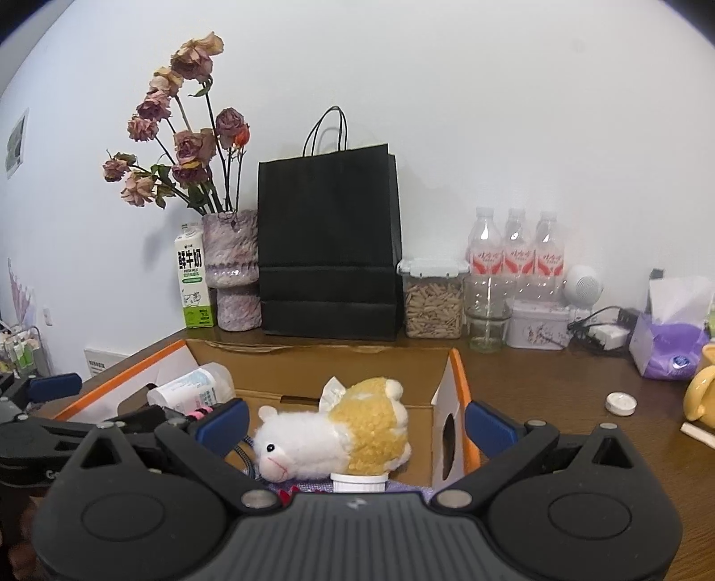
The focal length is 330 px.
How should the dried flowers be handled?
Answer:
Move them gently by holding the vase, since the dry petals look fragile and could break off.
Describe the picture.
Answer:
A black gripper reaches toward an open cardboard box holding a white and yellow plush toy and other items, on a brown surface with a vase of dried flowers, a black paper bag, plastic bottles and a purple tissue pack behind or beside it.
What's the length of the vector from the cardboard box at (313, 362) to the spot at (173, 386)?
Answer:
Roughly 6.0 in
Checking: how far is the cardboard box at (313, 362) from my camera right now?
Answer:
Roughly 14.2 in
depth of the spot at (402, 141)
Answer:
Roughly 22.5 in
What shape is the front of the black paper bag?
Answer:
The front of the black paper bag is roughly rectangular.
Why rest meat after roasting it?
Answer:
Resting lets the juices settle back through the meat, so less runs out when it is cut.
